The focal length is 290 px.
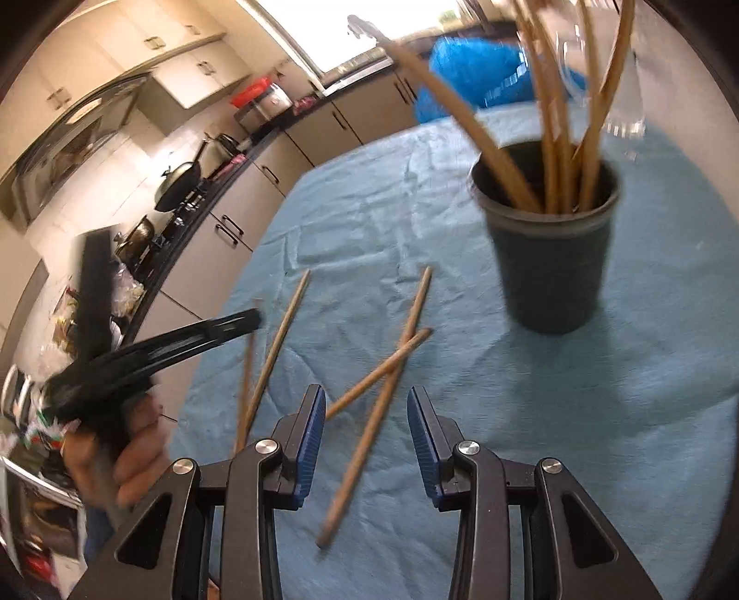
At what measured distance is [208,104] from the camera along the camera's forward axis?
1275mm

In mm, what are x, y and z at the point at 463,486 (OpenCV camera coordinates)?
(28, 47, 66)

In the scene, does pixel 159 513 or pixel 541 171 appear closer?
pixel 159 513

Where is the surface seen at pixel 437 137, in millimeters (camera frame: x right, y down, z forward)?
(115, -286, 368)

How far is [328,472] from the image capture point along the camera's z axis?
18.5 cm

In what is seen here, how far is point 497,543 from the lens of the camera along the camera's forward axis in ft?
0.14

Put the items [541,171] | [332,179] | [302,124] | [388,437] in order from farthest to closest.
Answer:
1. [302,124]
2. [332,179]
3. [388,437]
4. [541,171]

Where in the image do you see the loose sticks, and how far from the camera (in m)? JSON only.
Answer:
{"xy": [381, 411], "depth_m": 0.189}

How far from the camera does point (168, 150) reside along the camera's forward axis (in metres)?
1.20

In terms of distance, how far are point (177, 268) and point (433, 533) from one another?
1.07 metres

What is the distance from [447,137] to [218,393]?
481 millimetres

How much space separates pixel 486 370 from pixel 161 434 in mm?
221

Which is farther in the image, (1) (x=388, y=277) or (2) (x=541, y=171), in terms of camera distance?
(1) (x=388, y=277)

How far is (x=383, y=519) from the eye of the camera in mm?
146

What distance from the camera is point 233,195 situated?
106.6 centimetres

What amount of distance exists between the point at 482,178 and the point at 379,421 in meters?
0.17

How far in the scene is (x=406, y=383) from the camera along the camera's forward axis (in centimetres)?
19.4

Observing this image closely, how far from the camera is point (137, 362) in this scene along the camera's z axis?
110 millimetres
